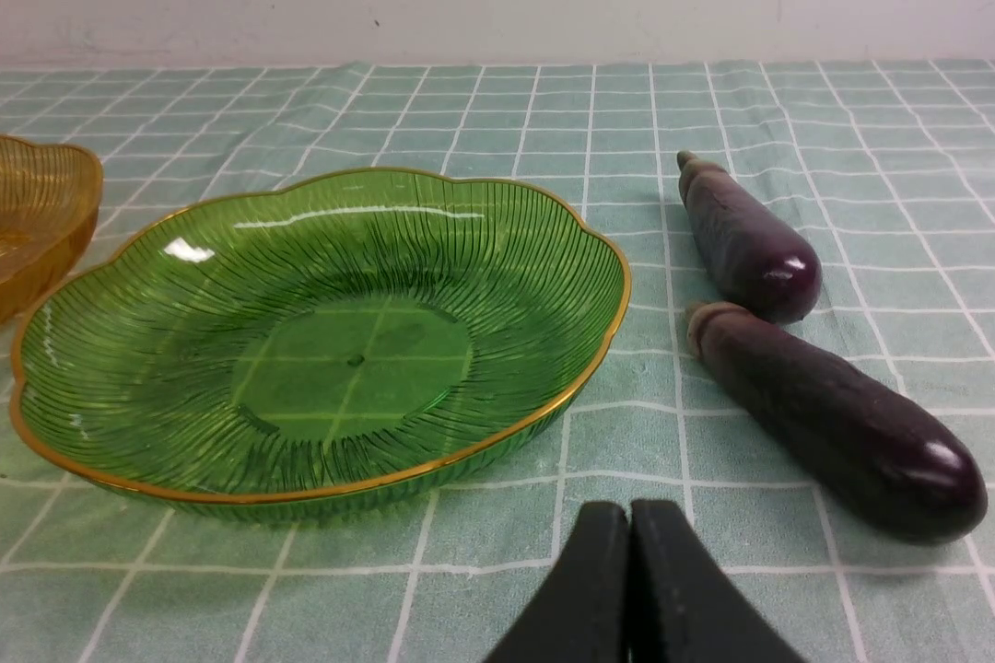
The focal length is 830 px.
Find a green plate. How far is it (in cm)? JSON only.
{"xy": [317, 342], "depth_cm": 40.3}
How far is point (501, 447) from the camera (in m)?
0.293
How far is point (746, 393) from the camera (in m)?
0.341
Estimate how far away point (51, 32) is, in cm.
76.2
